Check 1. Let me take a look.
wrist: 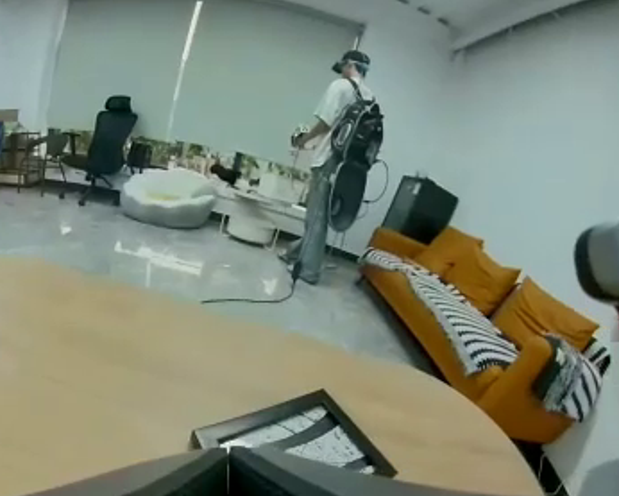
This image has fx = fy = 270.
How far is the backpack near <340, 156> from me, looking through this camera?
The range from the camera to the backpack near <340, 156> is 179 cm.
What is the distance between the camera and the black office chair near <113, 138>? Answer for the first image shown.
Relative to the camera, the black office chair near <113, 138> sits at a depth of 232 cm.
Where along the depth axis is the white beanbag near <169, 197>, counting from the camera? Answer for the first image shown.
Seen from the camera, the white beanbag near <169, 197> lies at a depth of 224 cm.
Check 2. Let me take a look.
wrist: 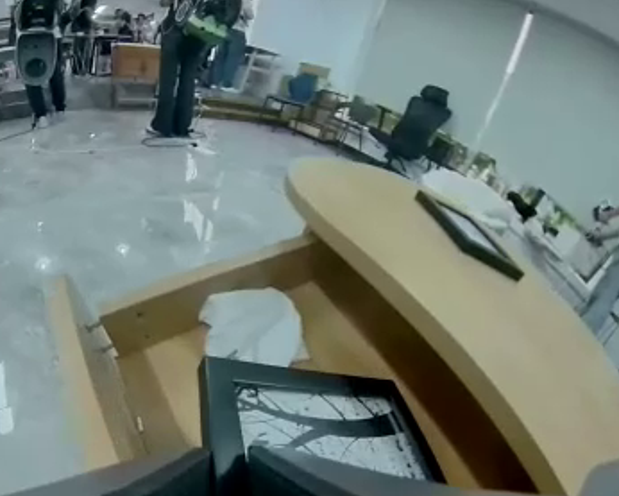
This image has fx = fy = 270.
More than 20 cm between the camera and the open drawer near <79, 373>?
No
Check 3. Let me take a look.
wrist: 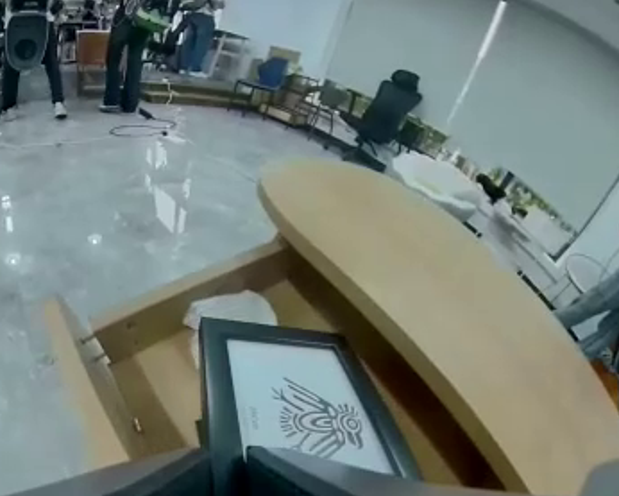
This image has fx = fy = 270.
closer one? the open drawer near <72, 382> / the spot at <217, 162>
Checking the open drawer near <72, 382> against the spot at <217, 162>, the one with less depth is the open drawer near <72, 382>.
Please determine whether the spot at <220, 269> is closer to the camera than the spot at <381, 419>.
No
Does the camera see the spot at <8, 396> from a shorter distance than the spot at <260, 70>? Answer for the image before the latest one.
Yes
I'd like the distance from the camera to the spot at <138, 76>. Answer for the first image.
From the lens, the spot at <138, 76> is about 252 cm away.
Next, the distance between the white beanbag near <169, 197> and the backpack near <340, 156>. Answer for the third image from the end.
As the crow flies, the white beanbag near <169, 197> to the backpack near <340, 156> is 150 cm.
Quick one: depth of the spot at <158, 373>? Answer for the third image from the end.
Seen from the camera, the spot at <158, 373> lies at a depth of 20 cm.
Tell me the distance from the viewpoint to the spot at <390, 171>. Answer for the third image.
As far as I can tell, the spot at <390, 171> is 262 cm from the camera.
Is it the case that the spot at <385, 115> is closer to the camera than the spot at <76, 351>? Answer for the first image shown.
No
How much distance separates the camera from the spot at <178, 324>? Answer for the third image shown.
The spot at <178, 324> sits 22 cm from the camera.
